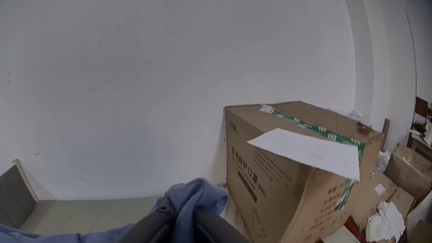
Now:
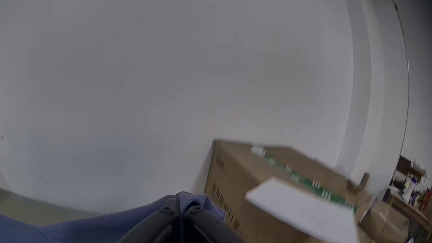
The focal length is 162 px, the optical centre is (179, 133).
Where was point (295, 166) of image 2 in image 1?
[303, 117]
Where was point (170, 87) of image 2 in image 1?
[174, 71]
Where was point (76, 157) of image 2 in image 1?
[108, 151]
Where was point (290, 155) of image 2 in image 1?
[299, 109]
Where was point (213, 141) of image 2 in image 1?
[224, 109]
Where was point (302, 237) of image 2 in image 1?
[305, 172]
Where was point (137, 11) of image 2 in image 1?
[127, 14]
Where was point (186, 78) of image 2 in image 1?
[186, 59]
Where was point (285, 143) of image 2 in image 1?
[293, 99]
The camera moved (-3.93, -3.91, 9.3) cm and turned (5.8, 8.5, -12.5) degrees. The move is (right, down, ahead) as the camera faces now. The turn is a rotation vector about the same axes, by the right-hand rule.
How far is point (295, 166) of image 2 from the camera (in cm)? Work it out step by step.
Match in image 1: (303, 117)
Lens distortion: too large to triangulate
Depth ≈ 58.5 cm
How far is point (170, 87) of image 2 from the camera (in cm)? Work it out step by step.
Match in image 1: (174, 71)
Lens distortion: small
Corrected for the turn = (174, 71) rotated by (-5.8, -8.5, 12.5) degrees = (162, 86)
Disparity in x = 162 - 170 = -8 px, too small to triangulate
Depth ≈ 68.9 cm
